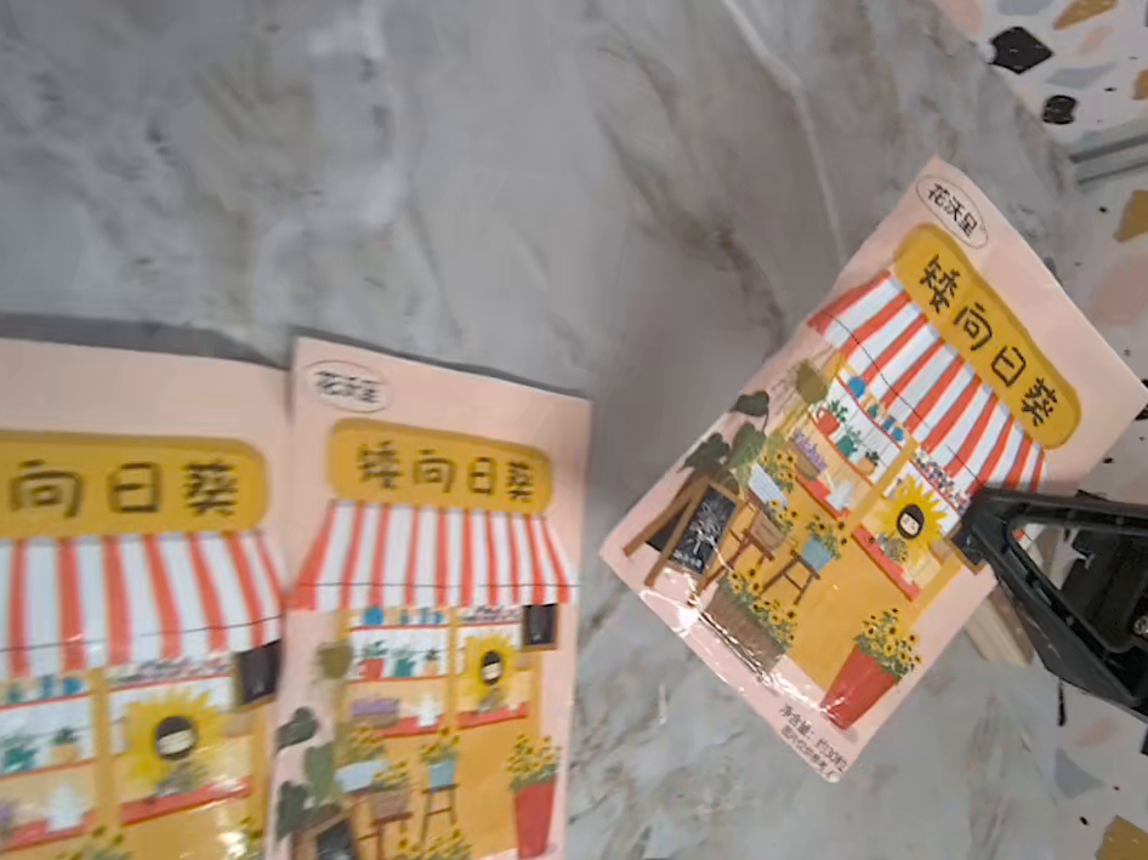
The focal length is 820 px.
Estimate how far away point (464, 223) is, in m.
0.28
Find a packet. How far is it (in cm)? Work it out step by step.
Position in the image: (945, 385)
Opposite edges: (713, 669), (1052, 275)
Size in pixels = sqrt((1052 - 713)^2 + (669 - 275)^2) = 520 px
Real size ≈ 16.6 cm
Depth = focal length * real size / size in pixels = 820 * 16.6 / 520 = 26.2 cm
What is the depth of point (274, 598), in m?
0.23
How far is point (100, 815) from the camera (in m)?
0.20
